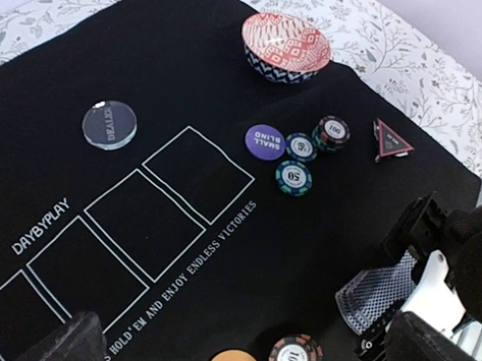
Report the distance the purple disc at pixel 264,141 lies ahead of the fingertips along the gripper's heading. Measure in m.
Approximately 0.296 metres

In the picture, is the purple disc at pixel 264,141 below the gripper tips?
No

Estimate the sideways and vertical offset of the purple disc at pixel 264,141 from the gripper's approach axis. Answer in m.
0.021 metres to the right; 0.060 metres down

